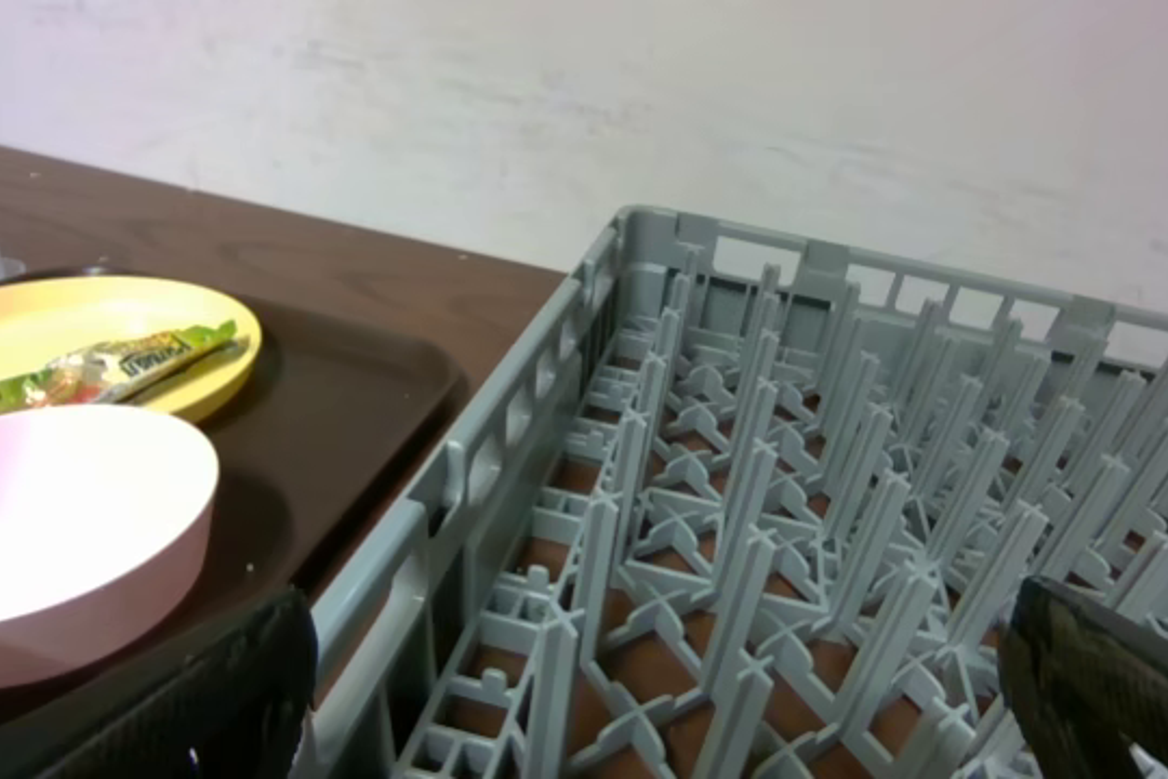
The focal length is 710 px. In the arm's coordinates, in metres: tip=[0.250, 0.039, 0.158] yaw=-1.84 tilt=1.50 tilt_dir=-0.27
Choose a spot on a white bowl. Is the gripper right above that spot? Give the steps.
White bowl: pixel (70, 520)
Where the gripper would land: below the picture
Gap right in the picture ≈ -0.228 m
Gap up in the picture ≈ 0.160 m
Picture right, in the arm's axes = (cos(yaw), sin(yaw)) = (cos(-1.84), sin(-1.84)) = (-0.266, -0.964)
Picture up, in the arm's axes = (-sin(yaw), cos(yaw)) = (0.964, -0.266)
Move = gap right * picture right + gap up * picture up = -0.228 * (-0.266, -0.964) + 0.160 * (0.964, -0.266) = (0.215, 0.177) m
New position = tip + move = (0.250, 0.039) + (0.215, 0.177) = (0.465, 0.216) m
Length of the move = sqrt(0.215^2 + 0.177^2) = 0.278 m
Lined up (within 0.02 m)? 0.278 >= 0.02, so no
